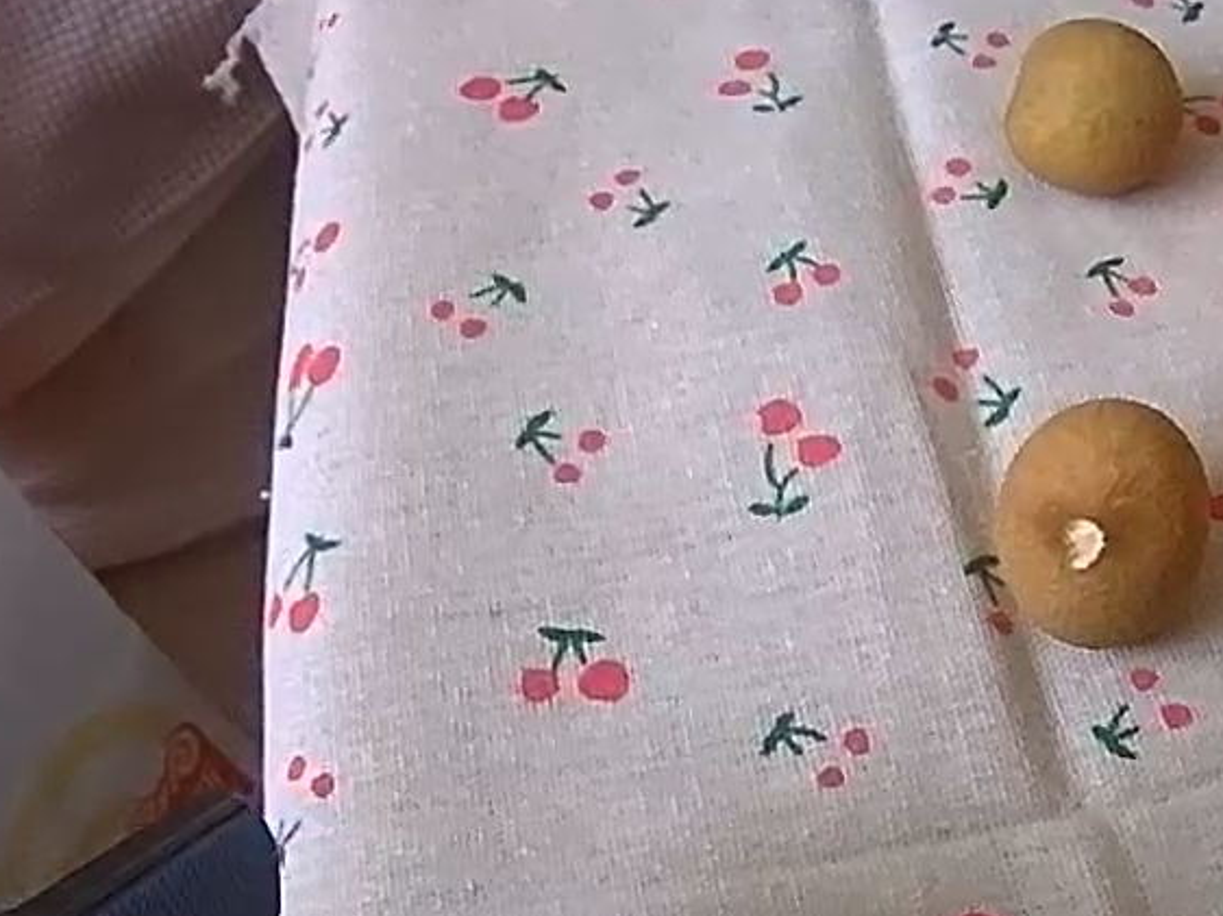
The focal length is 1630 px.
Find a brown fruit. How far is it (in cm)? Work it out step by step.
Position in the image: (1102, 497)
Edges: (1104, 399), (1104, 647)
Size in pixels = 647 − 399 = 248 px
Physical size ≈ 3.0 cm
Depth = focal length × physical size ÷ size in pixels = 1630 × 3.0 ÷ 248 = 19.7 cm
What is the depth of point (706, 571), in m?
0.212
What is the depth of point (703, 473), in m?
0.221
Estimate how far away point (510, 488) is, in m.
0.222
